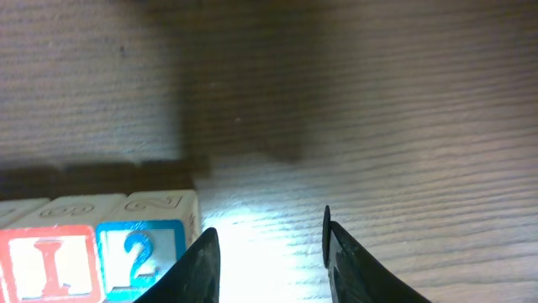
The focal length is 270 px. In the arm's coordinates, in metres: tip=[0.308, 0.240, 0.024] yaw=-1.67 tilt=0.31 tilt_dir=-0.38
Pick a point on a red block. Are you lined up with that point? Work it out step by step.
Red block: at (49, 261)
Spot straight below the gripper: (260, 215)
Error right in the picture: about -0.073 m
Error up in the picture: about -0.002 m
Picture right, in the arm's axes = (cos(yaw), sin(yaw)) = (cos(-1.67), sin(-1.67)) = (-0.099, -0.995)
Picture up, in the arm's axes = (-sin(yaw), cos(yaw)) = (0.995, -0.099)
Move = error right * picture right + error up * picture up = -0.073 * (-0.099, -0.995) + (-0.002) * (0.995, -0.099) = (0.005, 0.073) m
New position = tip + move = (0.308, 0.240) + (0.005, 0.073) = (0.313, 0.313) m
Distance to move = sqrt(0.005^2 + 0.073^2) = 0.073 m
Lined up (within 0.02 m)? 0.073 >= 0.02, so no
